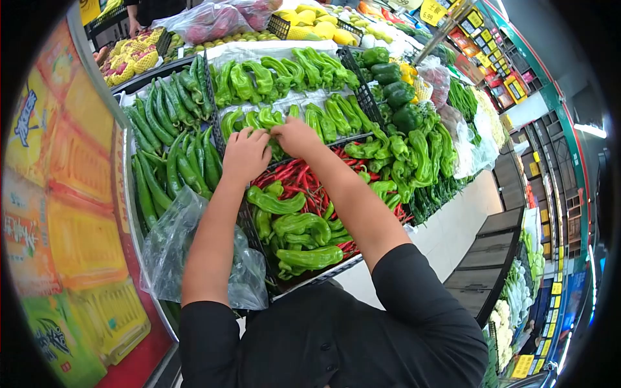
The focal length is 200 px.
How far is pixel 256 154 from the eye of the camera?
0.41 m

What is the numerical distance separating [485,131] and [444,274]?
1748 millimetres

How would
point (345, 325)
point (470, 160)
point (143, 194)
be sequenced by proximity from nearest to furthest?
point (345, 325) → point (143, 194) → point (470, 160)

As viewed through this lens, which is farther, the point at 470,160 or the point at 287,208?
the point at 470,160

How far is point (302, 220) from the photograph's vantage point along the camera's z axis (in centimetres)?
47.0

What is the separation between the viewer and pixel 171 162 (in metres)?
0.33

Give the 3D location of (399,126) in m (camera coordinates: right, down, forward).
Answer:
(0.322, -0.259, 0.617)

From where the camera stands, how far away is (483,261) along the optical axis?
178.1 cm

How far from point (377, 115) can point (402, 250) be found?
20.66 inches

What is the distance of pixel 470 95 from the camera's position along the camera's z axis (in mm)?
1034

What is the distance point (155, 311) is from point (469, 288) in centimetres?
236.8

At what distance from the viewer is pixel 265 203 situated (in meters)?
0.43

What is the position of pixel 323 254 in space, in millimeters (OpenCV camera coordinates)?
(38, 135, 477)

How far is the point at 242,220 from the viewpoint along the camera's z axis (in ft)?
1.57

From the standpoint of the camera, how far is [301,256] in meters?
0.43

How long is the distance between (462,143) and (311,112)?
2.107ft

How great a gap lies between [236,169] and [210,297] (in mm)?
254

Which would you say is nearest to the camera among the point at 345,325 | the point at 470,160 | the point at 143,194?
the point at 345,325

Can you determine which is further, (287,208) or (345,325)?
(287,208)

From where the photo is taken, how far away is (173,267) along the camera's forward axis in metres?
0.30

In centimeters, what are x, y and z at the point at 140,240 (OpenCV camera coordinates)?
(-33.5, 8.2, 28.9)

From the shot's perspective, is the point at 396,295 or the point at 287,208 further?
the point at 287,208

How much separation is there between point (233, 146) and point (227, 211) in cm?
15.1
